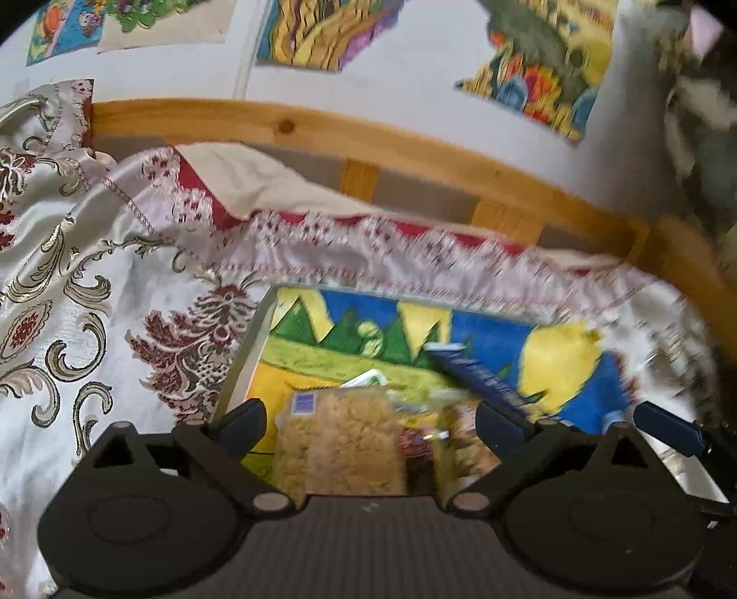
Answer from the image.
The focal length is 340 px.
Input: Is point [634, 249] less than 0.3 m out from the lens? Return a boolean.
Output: false
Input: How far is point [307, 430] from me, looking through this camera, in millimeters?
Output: 195 mm, roughly.
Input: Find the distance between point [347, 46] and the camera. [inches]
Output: Estimated at 14 in.
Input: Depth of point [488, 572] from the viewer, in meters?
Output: It's about 0.04 m away.
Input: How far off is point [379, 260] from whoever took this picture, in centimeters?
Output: 36 cm, roughly.
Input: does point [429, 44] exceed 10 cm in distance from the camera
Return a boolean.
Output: true
